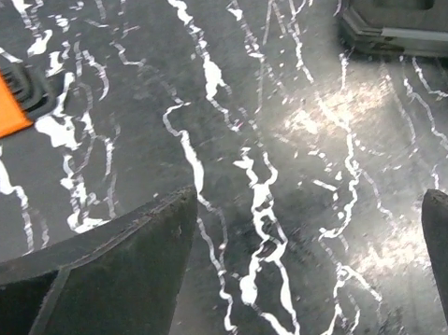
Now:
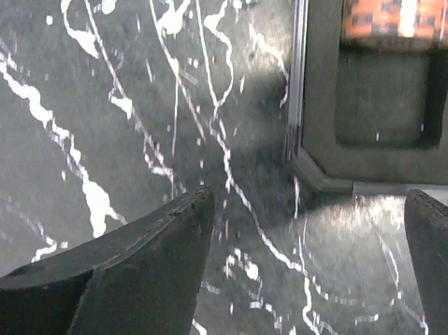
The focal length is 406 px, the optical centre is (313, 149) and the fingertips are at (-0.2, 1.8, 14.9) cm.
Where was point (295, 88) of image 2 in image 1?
out of view
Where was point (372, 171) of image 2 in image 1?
[394, 21]
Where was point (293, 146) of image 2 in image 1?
[347, 4]
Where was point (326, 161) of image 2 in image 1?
[367, 13]
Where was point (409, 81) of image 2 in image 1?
out of view
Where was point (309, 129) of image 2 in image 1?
out of view
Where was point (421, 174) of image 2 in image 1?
[423, 24]
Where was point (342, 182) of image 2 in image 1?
[375, 28]
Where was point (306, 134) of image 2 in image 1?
out of view
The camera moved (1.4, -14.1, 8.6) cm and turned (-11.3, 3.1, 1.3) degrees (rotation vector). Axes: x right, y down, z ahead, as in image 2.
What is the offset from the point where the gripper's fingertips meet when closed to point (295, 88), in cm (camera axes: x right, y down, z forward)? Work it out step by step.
Match in image 1: out of view, so can't triangulate
Depth by eye: about 14.5 cm
Right of the camera = (x - centre x) * depth / focal length = (295 - 313) * 14.5 / 406 = -0.6 cm
Down from the camera = (y - centre y) * depth / focal length = (88 - 149) * 14.5 / 406 = -2.2 cm
Offset = (right, down, depth) - fingertips = (-0.6, -2.2, 14.5) - (-0.2, 1.8, 14.9) = (-0.4, -4.0, -0.4) cm
Between the fingers? no
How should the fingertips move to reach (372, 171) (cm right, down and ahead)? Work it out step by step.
Match in image 1: (394, 21)
Lens distortion: small
Corrected for the turn = (394, 21) rotated by (11.3, -3.1, -1.3) degrees = (373, -74)
Shift in y = -74 - 171 = -245 px
Pixels from centre = -74 - 149 = -223 px
Depth = (focal length * move down - pixels from centre * move ahead) / shift = (406 * (-14.1) - (-223) * 8.6) / (-245) = (-5724.6 - (-1917.8)) / (-245) = -3806.8 / (-245) = 15.5 cm
Right of the camera = (x - centre x) * depth / focal length = (372 - 313) * 15.5 / 406 = 2.3 cm
Down from the camera = (y - centre y) * depth / focal length = (171 - 149) * 15.5 / 406 = 0.8 cm
Offset = (right, down, depth) - fingertips = (2.3, 0.8, 15.5) - (-0.2, 1.8, 14.9) = (2.5, -1.0, 0.6) cm
Between the fingers? maybe
